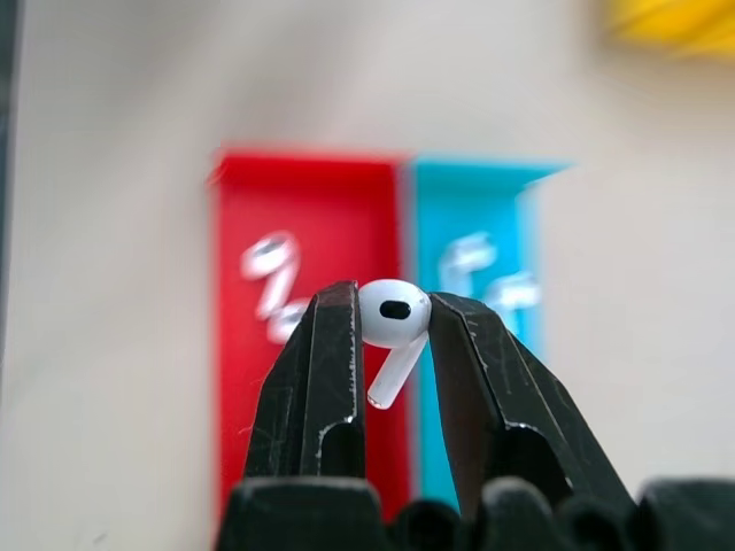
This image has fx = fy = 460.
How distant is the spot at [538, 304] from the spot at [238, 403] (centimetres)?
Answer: 13.5 cm
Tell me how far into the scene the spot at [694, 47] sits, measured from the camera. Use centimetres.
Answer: 23.6 cm
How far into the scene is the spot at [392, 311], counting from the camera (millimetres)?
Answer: 96 mm
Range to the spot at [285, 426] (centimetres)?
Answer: 6.0 cm
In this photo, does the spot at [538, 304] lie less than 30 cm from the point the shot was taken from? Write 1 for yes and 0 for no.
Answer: 1
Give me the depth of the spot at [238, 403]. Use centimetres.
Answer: 17.6 cm
